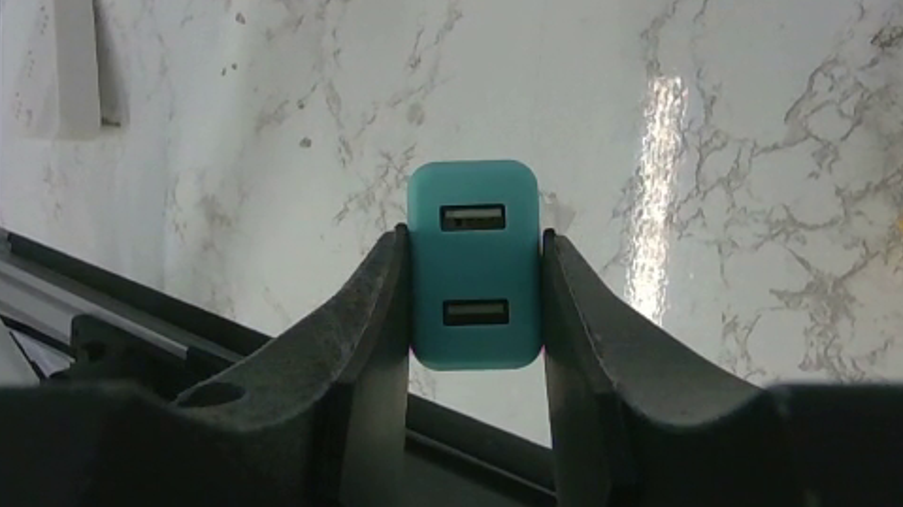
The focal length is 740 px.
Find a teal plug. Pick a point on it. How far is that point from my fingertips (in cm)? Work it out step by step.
Where the fingertips would meet: pixel (479, 250), depth ≈ 14.9 cm
Teal plug: pixel (474, 210), depth ≈ 14.1 cm
Ahead = object depth - fingertip depth = 14.1 - 14.9 = -0.8 cm
Right of the fingertips ≈ -0.1 cm
Down from the fingertips ≈ -0.9 cm
Total distance = √(ahead² + right² + down²) = √((-0.8)² + (-0.1)² + (-0.9)²) = 1.2 cm
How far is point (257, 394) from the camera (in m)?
0.073
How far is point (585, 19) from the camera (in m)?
0.370
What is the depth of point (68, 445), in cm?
3.3
